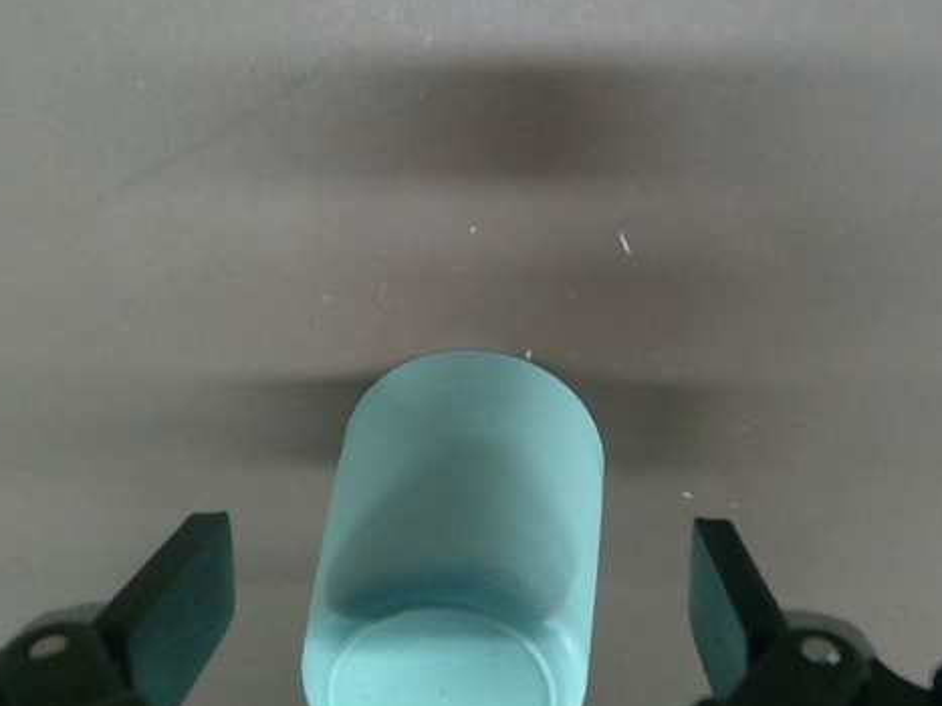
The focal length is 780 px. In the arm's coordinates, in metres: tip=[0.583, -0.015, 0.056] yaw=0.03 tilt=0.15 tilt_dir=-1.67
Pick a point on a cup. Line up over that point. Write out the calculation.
Cup: at (456, 575)
Spot straight below the gripper: (470, 537)
Gap right in the image: about -0.001 m
Gap up in the image: about 0.005 m, after correcting for the viewing angle (in raw pixels, the point is below the landing spot)
Image right, in the arm's axes = (cos(yaw), sin(yaw)) = (cos(0.03), sin(0.03)) = (1.000, 0.030)
Image up, in the arm's axes = (-sin(yaw), cos(yaw)) = (-0.030, 1.000)
Move = gap right * image right + gap up * image up = -0.001 * (1.000, 0.030) + 0.005 * (-0.030, 1.000) = (-0.001, 0.005) m
Target = tip + move = (0.583, -0.015) + (-0.001, 0.005) = (0.582, -0.010) m
Distance to move = sqrt((-0.001)^2 + 0.005^2) = 0.005 m
Lined up to begin with (within 0.02 m)? 0.005 < 0.02, so yes
